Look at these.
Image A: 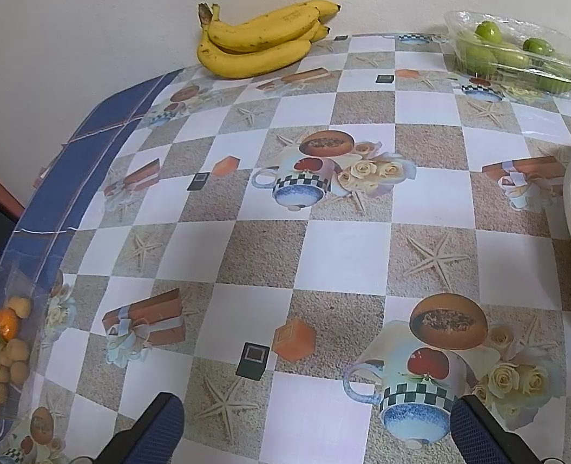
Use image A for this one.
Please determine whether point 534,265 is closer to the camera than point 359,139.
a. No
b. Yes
b
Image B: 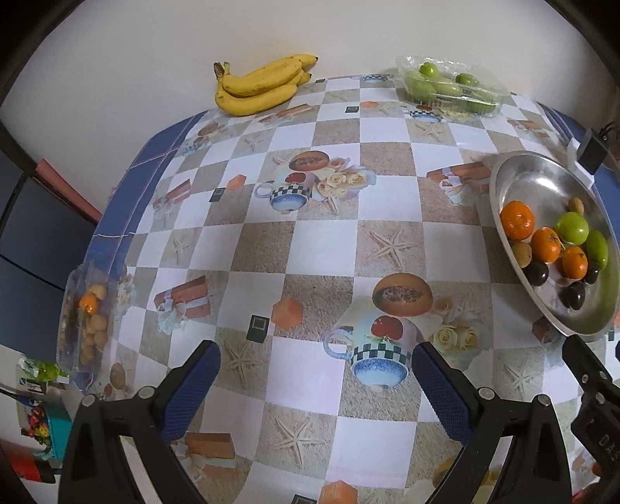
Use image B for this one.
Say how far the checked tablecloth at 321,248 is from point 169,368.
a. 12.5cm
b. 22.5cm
b
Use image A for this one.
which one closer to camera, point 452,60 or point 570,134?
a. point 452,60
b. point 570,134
b
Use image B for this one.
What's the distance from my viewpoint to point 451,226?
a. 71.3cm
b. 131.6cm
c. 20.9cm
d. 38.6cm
c
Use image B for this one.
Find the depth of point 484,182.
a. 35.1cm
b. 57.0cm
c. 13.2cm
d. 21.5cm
d
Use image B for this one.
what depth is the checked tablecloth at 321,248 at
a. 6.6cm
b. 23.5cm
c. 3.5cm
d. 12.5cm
b
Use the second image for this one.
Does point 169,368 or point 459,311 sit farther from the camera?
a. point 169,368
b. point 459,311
a
